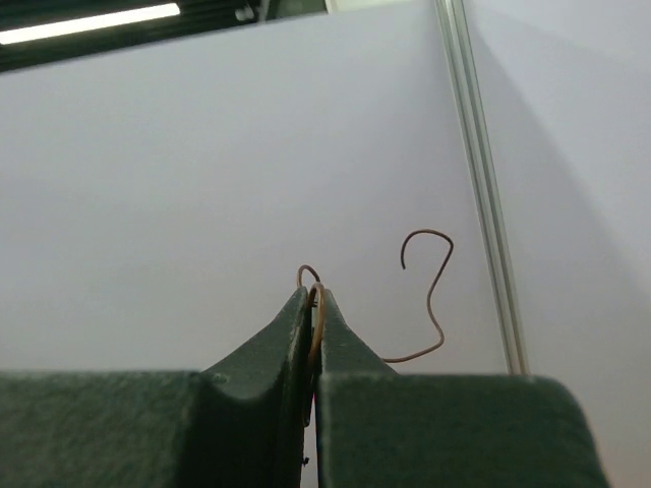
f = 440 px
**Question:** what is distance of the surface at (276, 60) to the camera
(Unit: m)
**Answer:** 0.70 m

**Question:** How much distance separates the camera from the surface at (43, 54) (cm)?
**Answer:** 273 cm

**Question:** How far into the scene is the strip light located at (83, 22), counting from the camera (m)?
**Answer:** 2.60 m

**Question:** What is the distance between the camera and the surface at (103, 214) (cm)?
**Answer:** 68 cm

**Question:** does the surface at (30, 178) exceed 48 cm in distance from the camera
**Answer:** Yes

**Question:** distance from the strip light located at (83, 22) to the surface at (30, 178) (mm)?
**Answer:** 2513 mm

